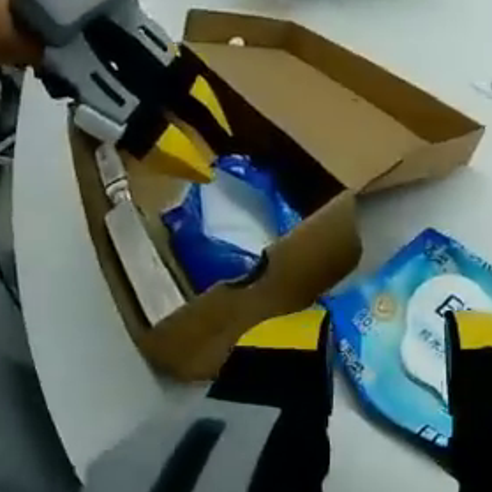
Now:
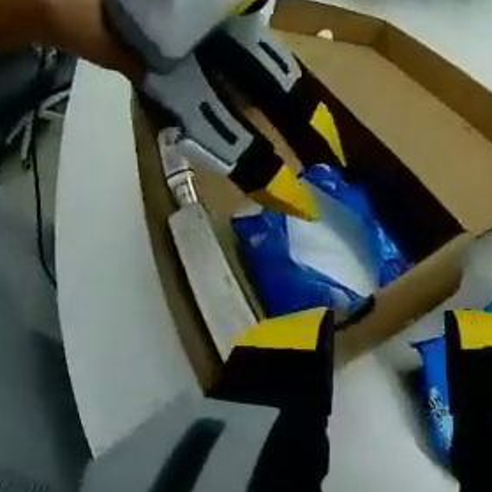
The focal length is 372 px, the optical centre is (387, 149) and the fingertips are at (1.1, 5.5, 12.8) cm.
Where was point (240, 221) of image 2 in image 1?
[168, 215]
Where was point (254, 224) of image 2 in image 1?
[177, 214]
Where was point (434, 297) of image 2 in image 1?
[328, 253]
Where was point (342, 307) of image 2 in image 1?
[249, 270]
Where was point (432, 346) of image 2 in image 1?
[340, 301]
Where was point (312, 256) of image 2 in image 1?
[224, 232]
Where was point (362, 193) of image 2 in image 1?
[268, 175]
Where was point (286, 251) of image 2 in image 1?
[200, 229]
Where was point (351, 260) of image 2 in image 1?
[259, 232]
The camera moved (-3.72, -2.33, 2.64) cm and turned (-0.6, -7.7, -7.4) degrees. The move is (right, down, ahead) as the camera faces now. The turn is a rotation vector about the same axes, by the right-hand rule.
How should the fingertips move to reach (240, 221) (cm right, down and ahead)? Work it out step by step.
In image 1: (168, 215)
Lens distortion: large, but it has little effect on this depth
Without the rotation = (168, 215) rotated by (0.6, 7.7, 7.4) degrees = (225, 183)
Disparity in y = 183 - 221 = -38 px
Pixels from centre = 183 - 149 = 34 px
Depth = (focal length * move down - pixels from centre * move ahead) / disparity = (372 * (-2.33) - 34 * 2.64) / (-38) = (-866.76 - 89.76) / (-38) = -956.52 / (-38) = 25.2 cm
Right of the camera ≈ -10.7 cm
Down from the camera ≈ 5.3 cm
From the fingertips = (right, down, depth) - fingertips = (-10.7, 5.3, 25.2) - (1.1, 5.5, 12.8) = (-11.8, -0.2, 12.4) cm
Between the fingers? no
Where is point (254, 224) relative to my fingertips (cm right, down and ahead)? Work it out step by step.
In image 1: (177, 214)
Lens distortion: large, but it has little effect on this depth
Without the rotation = (177, 214) rotated by (0.6, 7.7, 7.4) degrees = (233, 183)
Disparity in y = 183 - 224 = -41 px
Pixels from centre = 183 - 149 = 34 px
Depth = (focal length * move down - pixels from centre * move ahead) / disparity = (372 * (-2.33) - 34 * 2.64) / (-41) = (-866.76 - 89.76) / (-41) = -956.52 / (-41) = 23.3 cm
Right of the camera ≈ -8.8 cm
Down from the camera ≈ 5.1 cm
From the fingertips = (right, down, depth) - fingertips = (-8.8, 5.1, 23.3) - (1.1, 5.5, 12.8) = (-9.9, -0.4, 10.5) cm
Between the fingers? no
